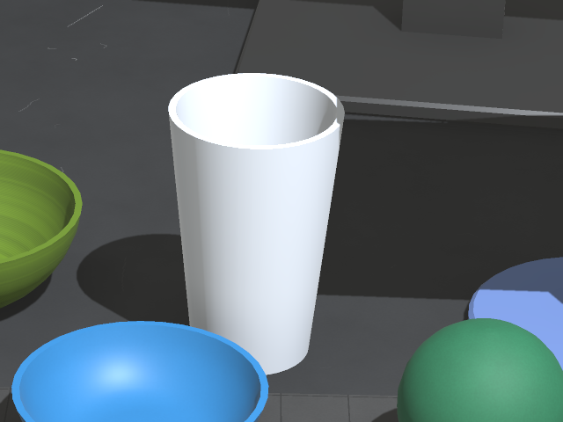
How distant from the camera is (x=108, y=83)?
4.040 feet

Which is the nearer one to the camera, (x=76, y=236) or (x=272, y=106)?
(x=272, y=106)

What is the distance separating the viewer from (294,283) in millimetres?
961

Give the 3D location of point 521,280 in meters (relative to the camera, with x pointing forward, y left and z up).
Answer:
(1.043, -0.107, -0.031)

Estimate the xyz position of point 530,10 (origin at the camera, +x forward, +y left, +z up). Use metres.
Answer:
(1.311, -0.140, 0.113)

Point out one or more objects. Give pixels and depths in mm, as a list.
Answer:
- cup [255,207]: 934 mm

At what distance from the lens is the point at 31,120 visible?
1.190 m

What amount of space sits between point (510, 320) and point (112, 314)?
6.82 inches

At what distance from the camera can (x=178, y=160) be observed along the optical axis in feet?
3.102

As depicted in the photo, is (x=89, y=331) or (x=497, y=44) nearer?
(x=89, y=331)

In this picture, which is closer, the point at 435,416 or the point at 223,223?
the point at 435,416

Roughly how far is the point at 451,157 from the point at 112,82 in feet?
0.627

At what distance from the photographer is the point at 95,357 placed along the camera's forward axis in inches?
37.62

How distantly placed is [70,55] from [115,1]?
0.260ft

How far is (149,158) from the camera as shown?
1.156m

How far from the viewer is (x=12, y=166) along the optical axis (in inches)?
41.87

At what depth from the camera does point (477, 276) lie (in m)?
1.061

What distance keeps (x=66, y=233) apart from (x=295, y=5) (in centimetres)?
34.6
